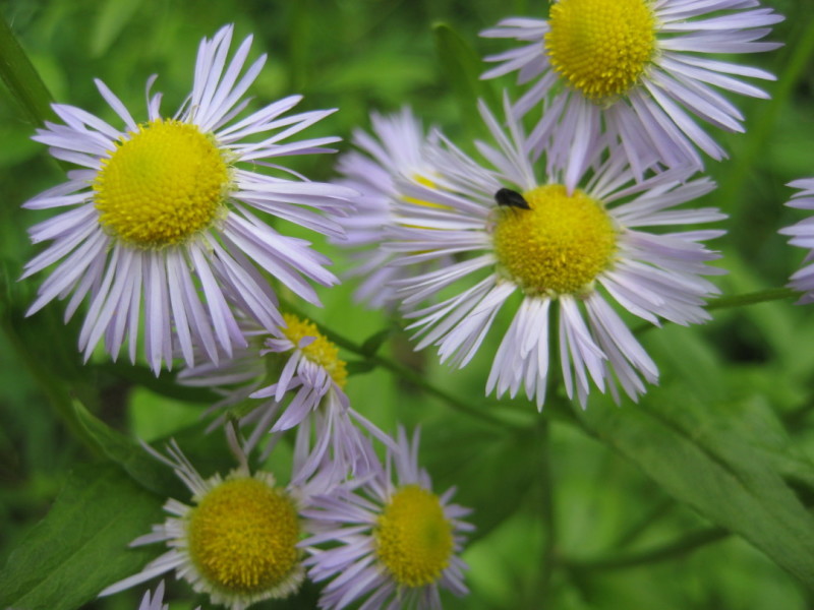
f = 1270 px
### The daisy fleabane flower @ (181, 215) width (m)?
The true width of the daisy fleabane flower @ (181, 215) is 0.020 meters.

